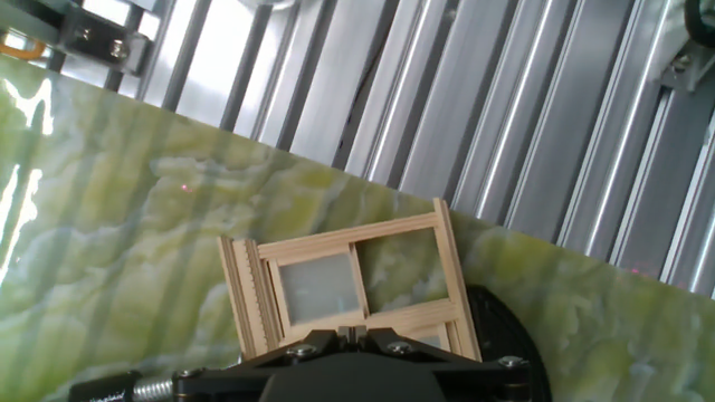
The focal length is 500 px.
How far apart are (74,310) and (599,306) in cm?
35.5

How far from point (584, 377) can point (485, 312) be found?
0.09 m

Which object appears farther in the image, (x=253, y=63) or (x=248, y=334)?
(x=253, y=63)

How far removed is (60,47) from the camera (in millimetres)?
311

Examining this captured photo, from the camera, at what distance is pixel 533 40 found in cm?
34.9

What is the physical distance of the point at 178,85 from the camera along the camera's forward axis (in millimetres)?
342

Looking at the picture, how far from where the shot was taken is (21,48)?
0.33 m

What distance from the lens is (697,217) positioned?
0.35 metres

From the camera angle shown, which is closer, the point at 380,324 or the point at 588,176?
the point at 380,324

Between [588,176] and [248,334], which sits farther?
[588,176]

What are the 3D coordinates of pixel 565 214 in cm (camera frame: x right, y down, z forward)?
(14.2, 1.3, 35.1)

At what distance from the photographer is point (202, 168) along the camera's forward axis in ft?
1.12

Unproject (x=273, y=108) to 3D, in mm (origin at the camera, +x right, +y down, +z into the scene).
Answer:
(-60, -60, 345)

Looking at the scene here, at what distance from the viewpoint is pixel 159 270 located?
34.0cm

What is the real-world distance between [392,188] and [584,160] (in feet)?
0.44

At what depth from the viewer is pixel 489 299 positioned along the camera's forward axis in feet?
1.06

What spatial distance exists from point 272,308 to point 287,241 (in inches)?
1.77

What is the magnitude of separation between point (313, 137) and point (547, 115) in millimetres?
163

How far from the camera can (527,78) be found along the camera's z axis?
1.147 ft

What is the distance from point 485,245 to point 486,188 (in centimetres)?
3.9

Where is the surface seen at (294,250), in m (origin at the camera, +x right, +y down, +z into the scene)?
(-0.043, 0.035, 0.327)
